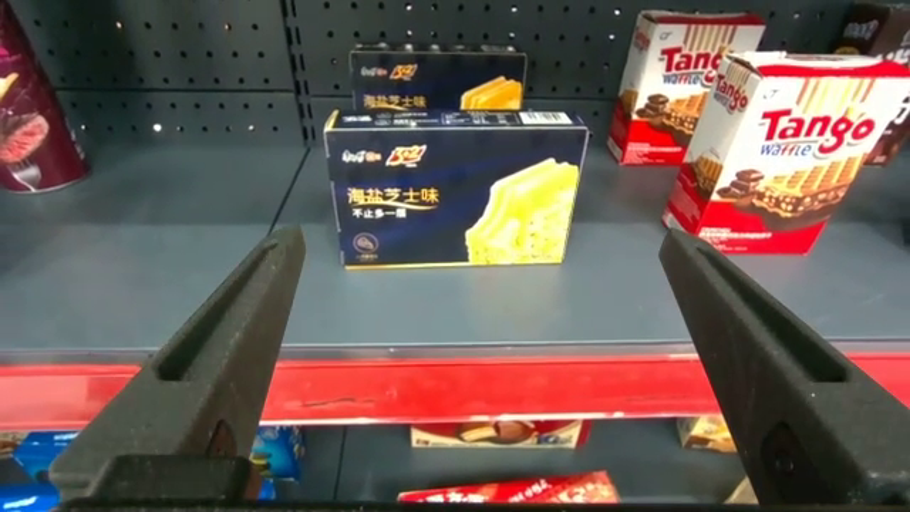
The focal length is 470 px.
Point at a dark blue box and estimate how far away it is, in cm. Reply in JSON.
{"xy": [457, 179], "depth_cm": 28.8}
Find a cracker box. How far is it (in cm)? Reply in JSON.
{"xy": [798, 115], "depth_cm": 27.4}
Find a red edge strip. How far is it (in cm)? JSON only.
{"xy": [415, 390], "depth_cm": 27.0}
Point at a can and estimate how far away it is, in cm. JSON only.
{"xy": [43, 158], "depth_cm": 39.5}
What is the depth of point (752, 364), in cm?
8.7
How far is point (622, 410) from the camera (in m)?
0.289
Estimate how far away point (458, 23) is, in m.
0.432
